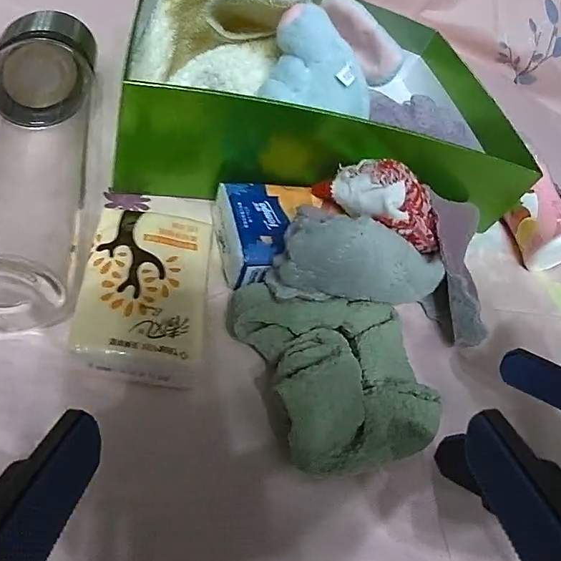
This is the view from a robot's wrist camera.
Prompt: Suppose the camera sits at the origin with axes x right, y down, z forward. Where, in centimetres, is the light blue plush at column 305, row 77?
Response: 0.8, -10.4, 19.8

